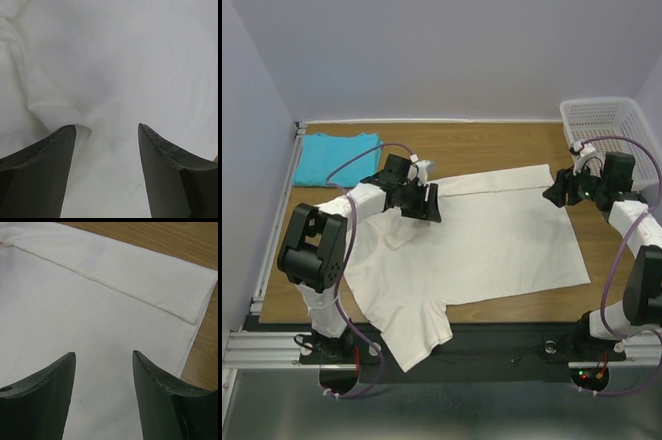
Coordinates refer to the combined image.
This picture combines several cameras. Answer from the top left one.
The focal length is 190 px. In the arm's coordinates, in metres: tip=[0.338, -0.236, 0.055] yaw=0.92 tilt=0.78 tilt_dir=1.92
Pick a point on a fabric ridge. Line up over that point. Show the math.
Fabric ridge: at (60, 109)
Spot straight below the gripper: (90, 115)
Error right in the image ~ -0.028 m
Error up in the image ~ 0.012 m
Image right, in the arm's axes = (cos(yaw), sin(yaw)) = (cos(0.92), sin(0.92)) = (0.606, 0.796)
Image up, in the arm's axes = (-sin(yaw), cos(yaw)) = (-0.796, 0.606)
Move = error right * image right + error up * image up = -0.028 * (0.606, 0.796) + 0.012 * (-0.796, 0.606) = (-0.027, -0.015) m
Target = tip + move = (0.338, -0.236) + (-0.027, -0.015) = (0.311, -0.251) m
Length of the move = sqrt((-0.027)**2 + (-0.015)**2) = 0.031 m
Lined up before the move (within 0.02 m)? 0.031 >= 0.02, so no
